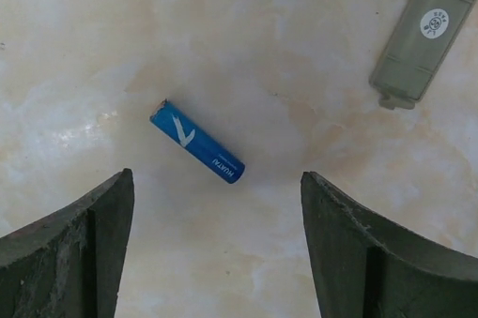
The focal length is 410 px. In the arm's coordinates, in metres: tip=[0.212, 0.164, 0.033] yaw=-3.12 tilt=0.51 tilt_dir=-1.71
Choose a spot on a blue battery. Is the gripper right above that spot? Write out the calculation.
Blue battery: pixel (167, 118)
Going straight down, the gripper lands at: (213, 161)
Offset right in the picture ≈ -0.018 m
Offset up in the picture ≈ 0.018 m
Picture right, in the arm's axes = (cos(yaw), sin(yaw)) = (cos(-3.12), sin(-3.12)) = (-1.000, -0.022)
Picture up, in the arm's axes = (-sin(yaw), cos(yaw)) = (0.022, -1.000)
Move = offset right × picture right + offset up × picture up = -0.018 × (-1.000, -0.022) + 0.018 × (0.022, -1.000) = (0.018, -0.018) m
New position = tip + move = (0.212, 0.164) + (0.018, -0.018) = (0.230, 0.146) m
Length of the move = √(0.018² + (-0.018)²) = 0.025 m
Lined up (within 0.02 m)? 0.025 ≥ 0.02, so no
